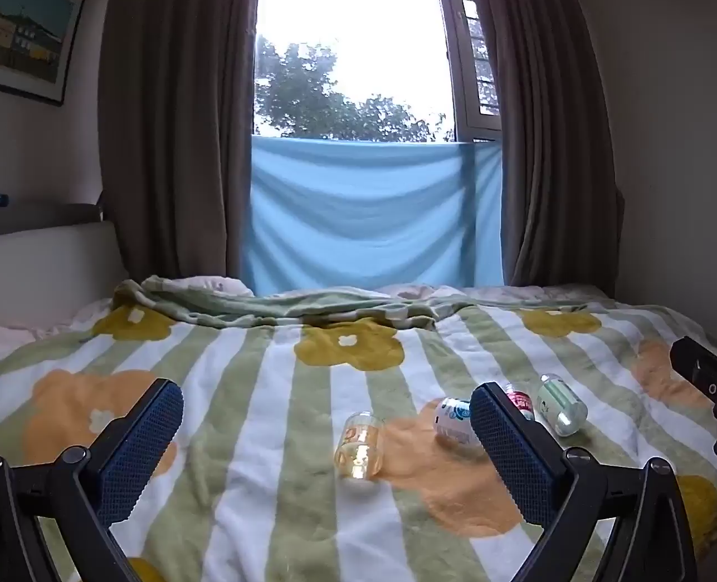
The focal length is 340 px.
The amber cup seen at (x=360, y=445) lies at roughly 385 millimetres from the camera.
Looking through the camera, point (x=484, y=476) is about 377 millimetres away.
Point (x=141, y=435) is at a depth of 74 millimetres.
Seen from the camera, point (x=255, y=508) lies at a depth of 326 millimetres.
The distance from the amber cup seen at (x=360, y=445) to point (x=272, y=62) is 1415 millimetres.
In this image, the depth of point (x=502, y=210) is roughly 1281 millimetres.
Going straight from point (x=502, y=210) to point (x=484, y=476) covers 1145 millimetres.
